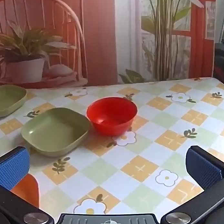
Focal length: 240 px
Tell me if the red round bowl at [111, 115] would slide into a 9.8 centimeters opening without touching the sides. no
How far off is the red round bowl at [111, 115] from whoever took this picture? 66.2 centimeters
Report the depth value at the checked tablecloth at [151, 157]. 53.7 centimeters
